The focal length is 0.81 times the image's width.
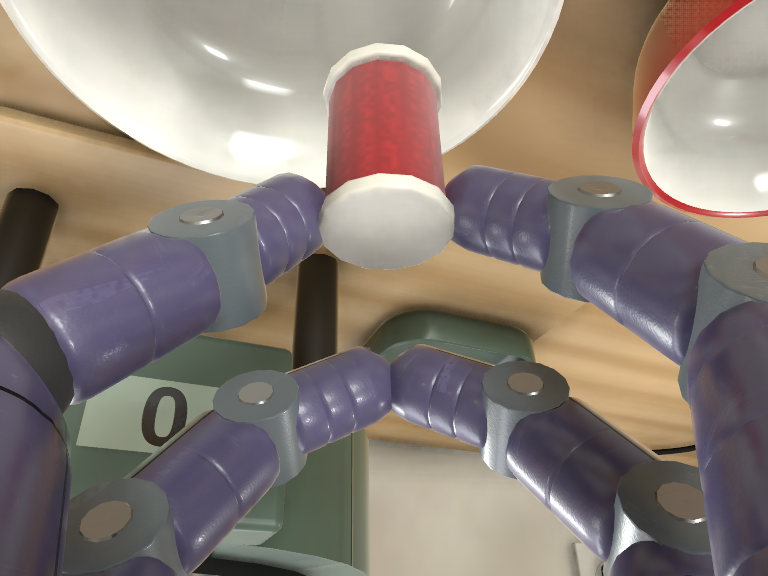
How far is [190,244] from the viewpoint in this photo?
4.22 inches

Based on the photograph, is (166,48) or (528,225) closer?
(528,225)

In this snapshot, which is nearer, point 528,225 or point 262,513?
point 528,225

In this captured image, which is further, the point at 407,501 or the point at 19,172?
the point at 407,501

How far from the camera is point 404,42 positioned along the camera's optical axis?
226 mm

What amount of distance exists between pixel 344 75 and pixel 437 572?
1.843 ft

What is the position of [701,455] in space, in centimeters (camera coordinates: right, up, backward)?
(3.5, -1.9, -6.9)

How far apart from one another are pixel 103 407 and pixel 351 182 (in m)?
0.134

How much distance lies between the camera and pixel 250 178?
0.736ft

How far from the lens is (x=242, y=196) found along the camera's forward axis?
4.99 inches

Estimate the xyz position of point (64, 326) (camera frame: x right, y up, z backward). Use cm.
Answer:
(-4.5, -0.5, -8.9)

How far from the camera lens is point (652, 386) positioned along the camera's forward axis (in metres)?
0.545

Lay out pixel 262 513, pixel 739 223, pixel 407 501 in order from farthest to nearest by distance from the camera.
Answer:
1. pixel 407 501
2. pixel 739 223
3. pixel 262 513

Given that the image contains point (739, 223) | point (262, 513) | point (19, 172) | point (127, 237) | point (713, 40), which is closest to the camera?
point (127, 237)

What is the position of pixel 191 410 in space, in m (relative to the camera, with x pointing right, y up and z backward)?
(-0.067, -0.043, -0.220)

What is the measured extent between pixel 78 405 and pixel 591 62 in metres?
0.233

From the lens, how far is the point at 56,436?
7.2 cm

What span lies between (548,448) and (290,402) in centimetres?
5.5

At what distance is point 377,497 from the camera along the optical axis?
0.618 meters

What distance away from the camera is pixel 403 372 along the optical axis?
0.492ft

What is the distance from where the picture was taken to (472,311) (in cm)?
41.3

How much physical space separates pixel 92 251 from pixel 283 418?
0.177 feet

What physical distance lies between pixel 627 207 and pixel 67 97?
247 millimetres
